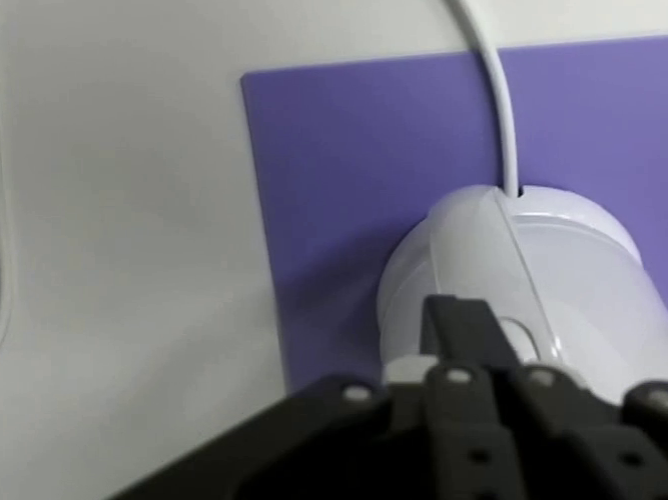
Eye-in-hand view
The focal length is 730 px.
Q1. please estimate depth for the surface at x=508, y=158
Give it in cm. Use a full sentence.
A1. The z-distance from the camera to the surface at x=508, y=158 is 34.3 centimeters.

Q2. checking depth order, the surface at x=449, y=1 or the surface at x=287, y=183 nearer the camera? Use a full sentence.
A2. Of the surface at x=449, y=1 and the surface at x=287, y=183, nearest the camera position is the surface at x=449, y=1.

Q3. Calculate the distance from the surface at x=456, y=154 to the surface at x=197, y=126. Give it in cm. Use a full sentence.
A3. Going straight from the surface at x=456, y=154 to the surface at x=197, y=126 covers 12.3 centimeters.

Q4. the camera and the surface at x=531, y=13 less than 10 centimeters apart? Yes or no?
A4. no

